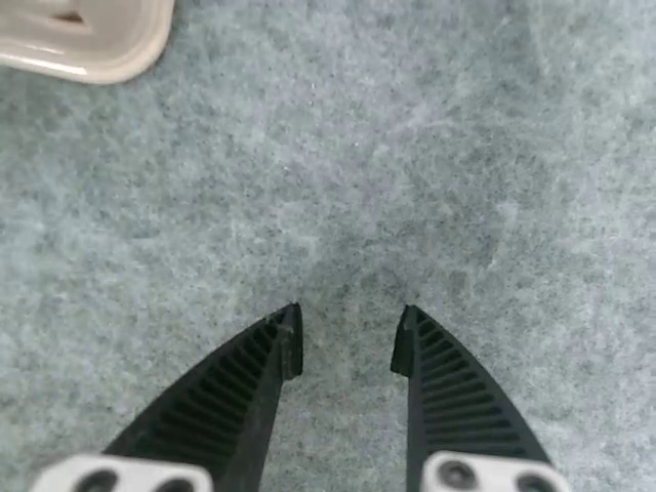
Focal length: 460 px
<question>Is it more than 8.9 centimetres from the camera to the spot at pixel (300, 272)? Yes or no?</question>
<answer>yes</answer>
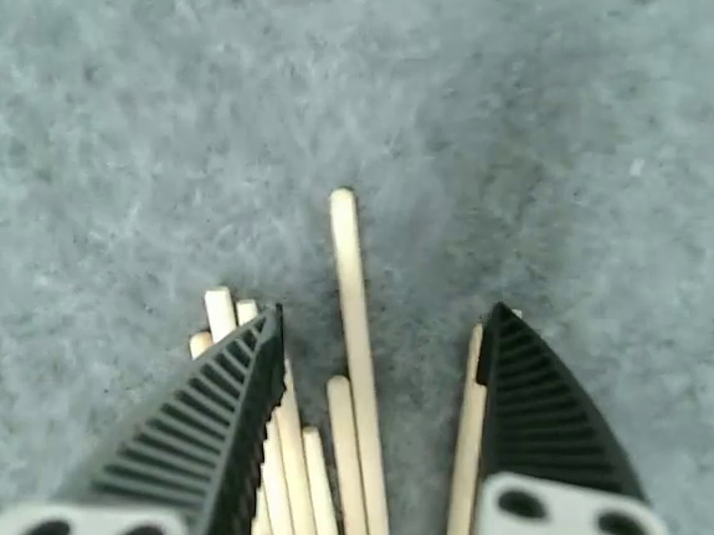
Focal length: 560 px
<question>Is it more than 30 centimetres from the camera to the spot at pixel (483, 173)? Yes or no?</question>
<answer>no</answer>
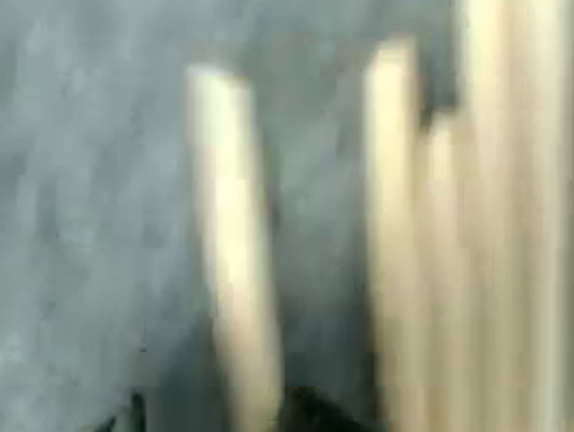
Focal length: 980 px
<question>Is it more than 23 centimetres from the camera to the spot at pixel (24, 3)? Yes or no?</question>
<answer>no</answer>
